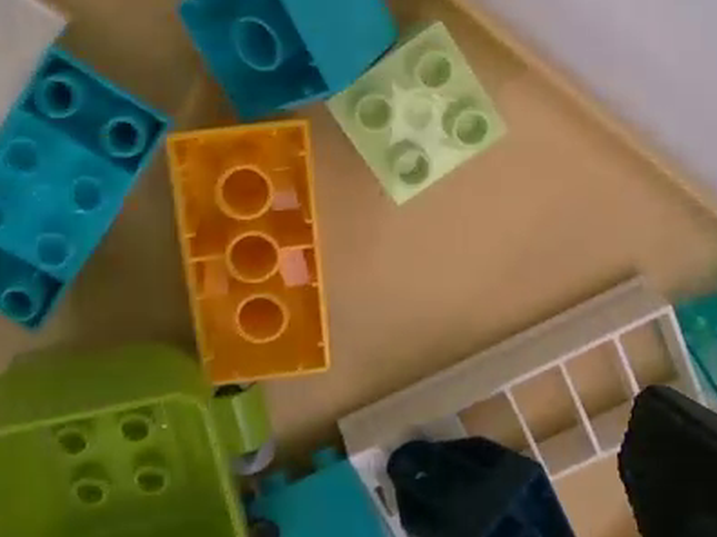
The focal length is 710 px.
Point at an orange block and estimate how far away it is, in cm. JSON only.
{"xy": [249, 251], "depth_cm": 17.4}
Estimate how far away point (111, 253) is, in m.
0.193
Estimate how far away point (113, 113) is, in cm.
16.5
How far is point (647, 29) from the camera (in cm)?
18.5
